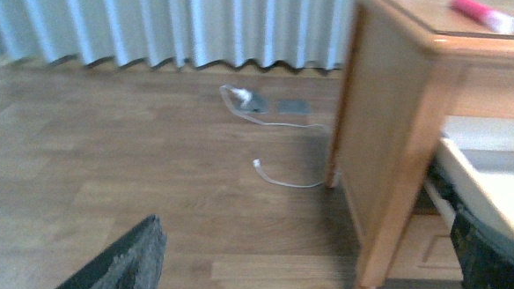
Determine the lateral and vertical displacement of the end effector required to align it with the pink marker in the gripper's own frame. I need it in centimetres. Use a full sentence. The lateral and vertical move bringing the gripper in line with the pink marker is 22.9cm right and 1.0cm up.
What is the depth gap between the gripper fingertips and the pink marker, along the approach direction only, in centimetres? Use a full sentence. Only counting the approach direction, the pink marker is forward of the fingertip plane by 29.8cm.
